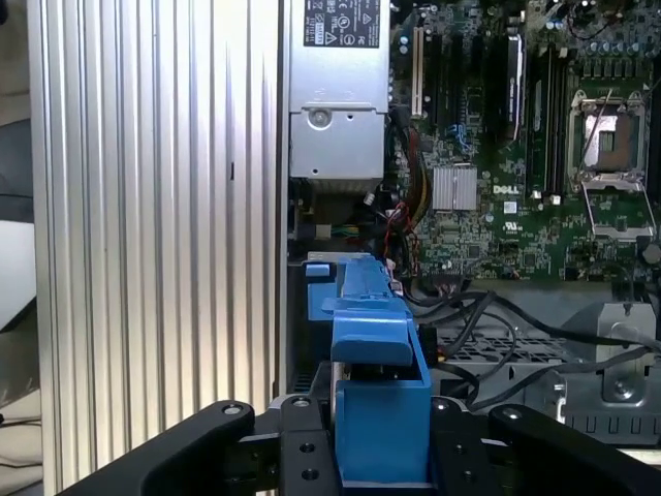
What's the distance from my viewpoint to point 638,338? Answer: Approx. 0.335 meters
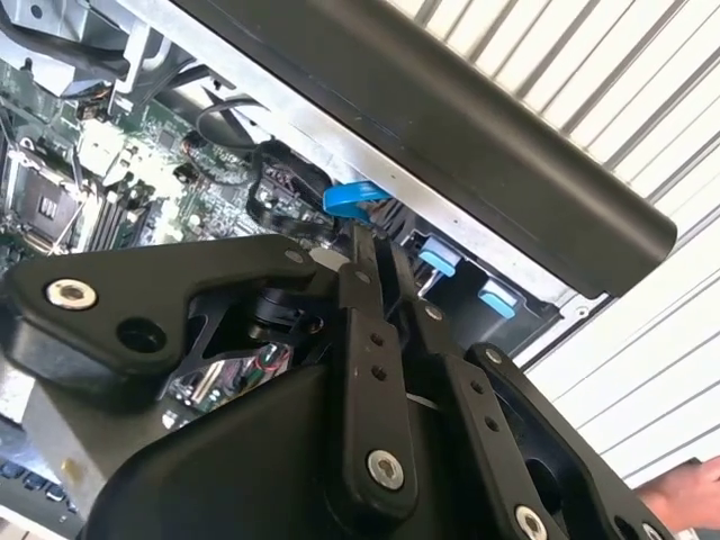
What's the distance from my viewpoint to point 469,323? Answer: Approx. 0.252 meters
